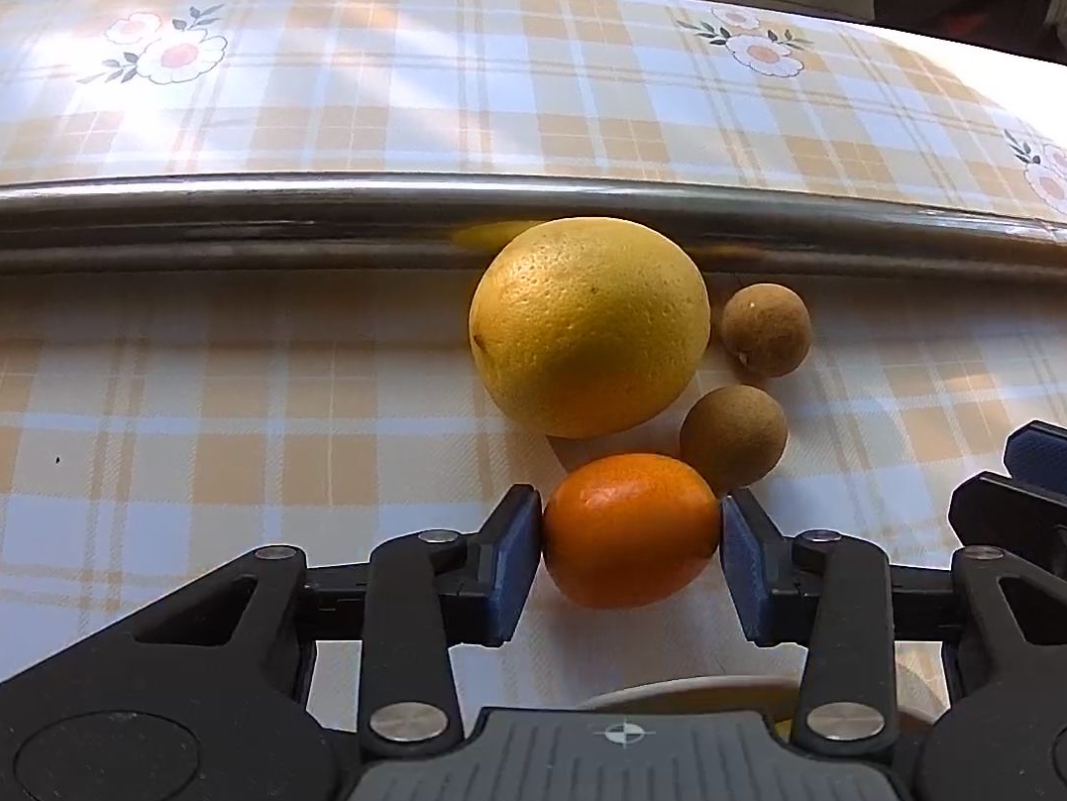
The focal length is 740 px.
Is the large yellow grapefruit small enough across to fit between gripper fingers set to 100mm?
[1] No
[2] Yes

2

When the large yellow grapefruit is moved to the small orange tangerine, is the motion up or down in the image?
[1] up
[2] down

2

